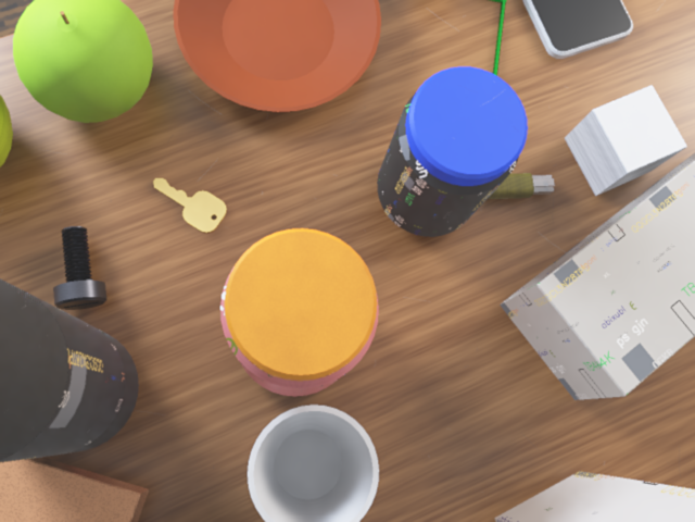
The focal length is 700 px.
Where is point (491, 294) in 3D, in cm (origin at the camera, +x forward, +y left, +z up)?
(47.3, -9.7, -2.2)

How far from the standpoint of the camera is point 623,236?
16.34 inches

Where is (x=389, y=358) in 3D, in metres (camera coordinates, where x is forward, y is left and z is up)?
(0.457, -0.027, -0.063)

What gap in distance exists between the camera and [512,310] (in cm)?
45.9

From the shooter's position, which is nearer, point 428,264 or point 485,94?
point 485,94

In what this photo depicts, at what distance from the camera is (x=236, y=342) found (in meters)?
0.325

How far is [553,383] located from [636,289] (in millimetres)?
91

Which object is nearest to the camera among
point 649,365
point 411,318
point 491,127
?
point 491,127

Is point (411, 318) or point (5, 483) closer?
point (5, 483)

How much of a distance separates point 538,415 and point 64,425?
291 mm

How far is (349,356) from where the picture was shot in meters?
0.327

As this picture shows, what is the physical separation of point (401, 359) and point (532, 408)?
0.302 feet

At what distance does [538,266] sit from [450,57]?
16.5 cm

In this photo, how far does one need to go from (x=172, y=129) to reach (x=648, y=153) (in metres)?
0.317

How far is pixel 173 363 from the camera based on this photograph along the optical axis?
0.443m

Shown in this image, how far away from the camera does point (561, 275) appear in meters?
0.406

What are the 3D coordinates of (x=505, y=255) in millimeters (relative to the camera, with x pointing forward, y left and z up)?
(481, -108, 4)

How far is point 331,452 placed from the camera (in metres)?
0.436

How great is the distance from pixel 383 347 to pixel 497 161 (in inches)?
5.94

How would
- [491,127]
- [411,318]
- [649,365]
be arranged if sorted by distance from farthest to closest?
[411,318]
[649,365]
[491,127]

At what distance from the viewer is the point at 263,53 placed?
493mm

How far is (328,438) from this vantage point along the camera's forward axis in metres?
0.438
